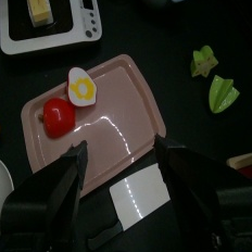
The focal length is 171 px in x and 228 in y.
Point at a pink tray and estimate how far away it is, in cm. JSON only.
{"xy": [119, 102], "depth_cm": 32.9}
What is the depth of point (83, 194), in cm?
26.4
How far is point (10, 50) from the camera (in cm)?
30.1
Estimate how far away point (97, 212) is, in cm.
27.0
